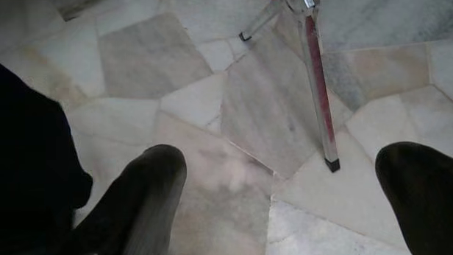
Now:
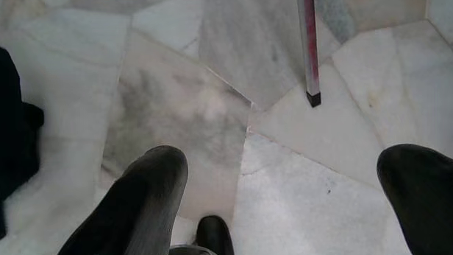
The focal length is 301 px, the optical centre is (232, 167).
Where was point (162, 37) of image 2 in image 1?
[187, 116]
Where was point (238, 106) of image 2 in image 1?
[261, 175]
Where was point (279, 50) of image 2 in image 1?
[295, 121]
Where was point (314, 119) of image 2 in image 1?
[335, 184]
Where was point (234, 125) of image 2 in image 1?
[258, 194]
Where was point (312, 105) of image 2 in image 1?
[332, 171]
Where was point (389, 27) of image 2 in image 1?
[397, 94]
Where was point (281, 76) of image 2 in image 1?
[299, 145]
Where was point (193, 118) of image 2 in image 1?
[219, 189]
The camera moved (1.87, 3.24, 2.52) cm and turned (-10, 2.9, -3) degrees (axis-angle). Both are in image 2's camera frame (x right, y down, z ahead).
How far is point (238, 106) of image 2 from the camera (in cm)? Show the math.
Match in image 1: (261, 175)
Lens distortion: small
Corrected for the turn = (261, 175) rotated by (10, -2.9, 3) degrees = (247, 123)
Shift in y = 123 - 106 = 17 px
Pixels from centre = 123 - 167 = -44 px
Depth = (focal length × move down - pixels from centre × move ahead) / shift = (301 × 3.24 - (-44) × 2.52) / 17 = (975.24 - (-110.88)) / 17 = 1086.12 / 17 = 63.9 cm
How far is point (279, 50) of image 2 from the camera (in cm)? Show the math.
Match in image 1: (295, 121)
Lens distortion: small
Corrected for the turn = (295, 121) rotated by (10, -2.9, 3) degrees = (285, 69)
Shift in y = 69 - 50 = 19 px
Pixels from centre = 69 - 167 = -98 px
Depth = (focal length × move down - pixels from centre × move ahead) / shift = (301 × 3.24 - (-98) × 2.52) / 19 = (975.24 - (-246.96)) / 19 = 1222.2 / 19 = 64.3 cm
